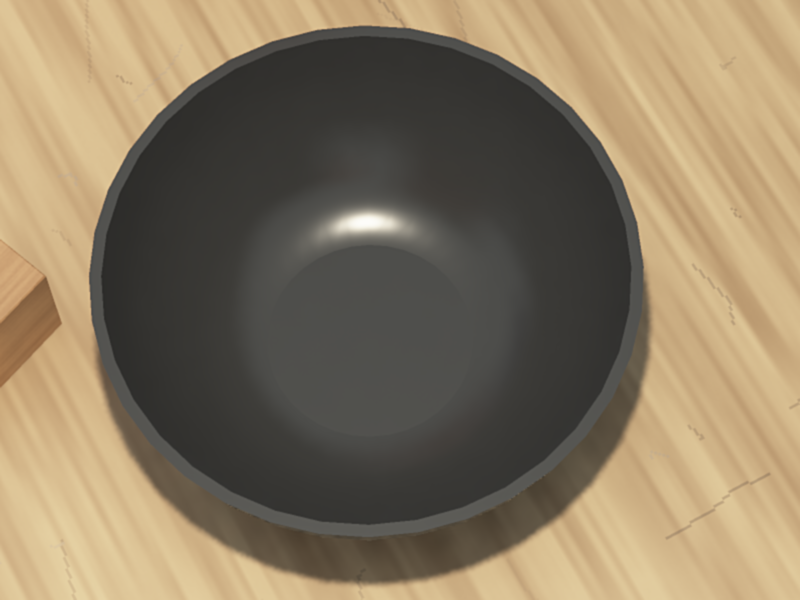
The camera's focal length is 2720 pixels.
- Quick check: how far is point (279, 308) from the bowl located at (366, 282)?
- 2.4 centimetres
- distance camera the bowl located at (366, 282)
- 70.6 centimetres
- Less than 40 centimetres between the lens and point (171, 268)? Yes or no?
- No
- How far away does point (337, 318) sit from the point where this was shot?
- 70.2 centimetres
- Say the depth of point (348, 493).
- 67.6 centimetres
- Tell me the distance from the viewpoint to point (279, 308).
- 70.3 centimetres
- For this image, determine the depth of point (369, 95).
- 69.9 centimetres
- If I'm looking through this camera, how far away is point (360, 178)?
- 71.0 centimetres
